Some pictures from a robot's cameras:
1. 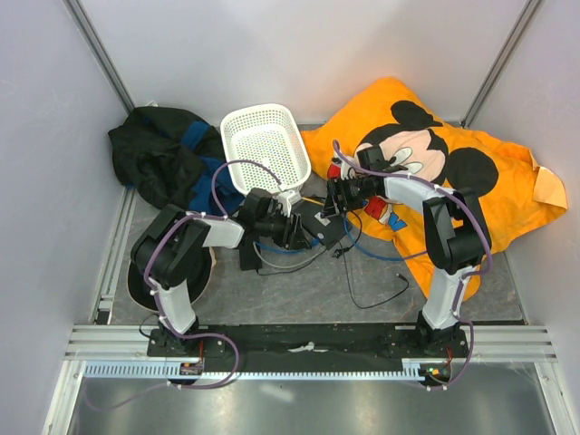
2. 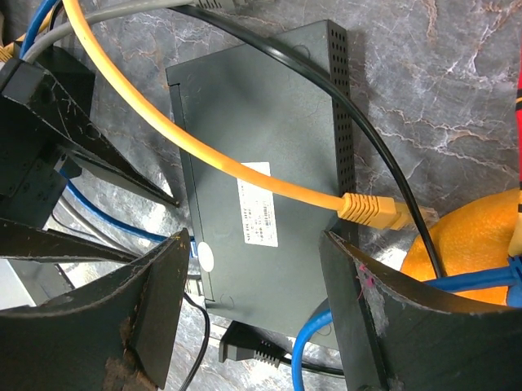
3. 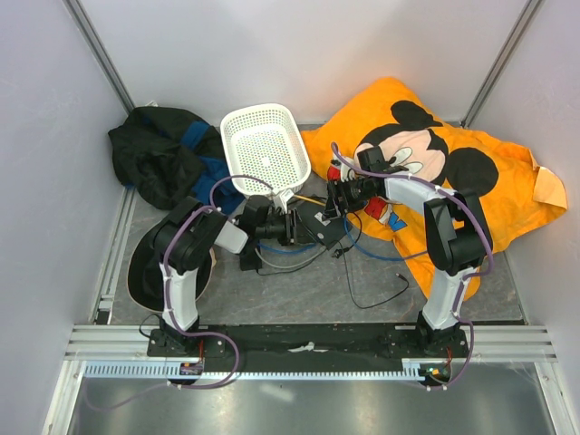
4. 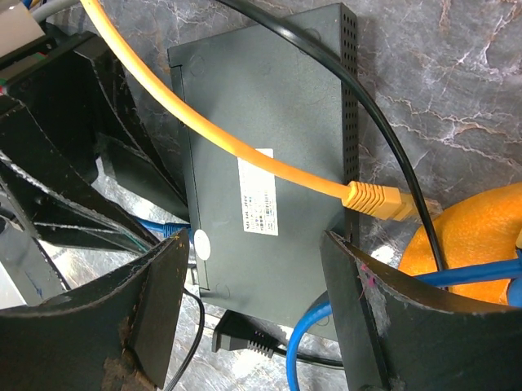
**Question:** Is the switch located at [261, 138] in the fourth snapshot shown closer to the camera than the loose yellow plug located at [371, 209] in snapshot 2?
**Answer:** No

